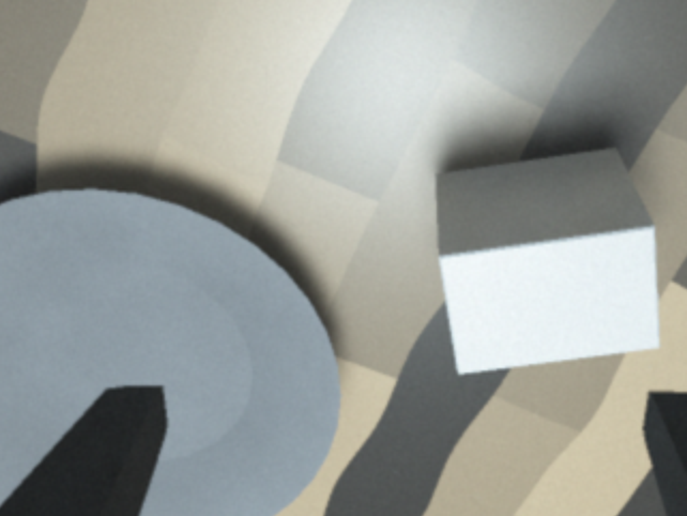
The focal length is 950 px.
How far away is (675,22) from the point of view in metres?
0.345

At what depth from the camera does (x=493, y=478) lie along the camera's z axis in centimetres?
45.2

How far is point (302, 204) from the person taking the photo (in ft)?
1.281

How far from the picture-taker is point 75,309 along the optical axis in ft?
1.366

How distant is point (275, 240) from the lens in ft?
1.309

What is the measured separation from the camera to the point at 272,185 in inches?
15.24

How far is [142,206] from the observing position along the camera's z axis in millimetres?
373

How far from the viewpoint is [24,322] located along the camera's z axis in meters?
0.421

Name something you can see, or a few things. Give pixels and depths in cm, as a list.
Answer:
- box [546, 262]: 31.6 cm
- plate [112, 320]: 41.8 cm
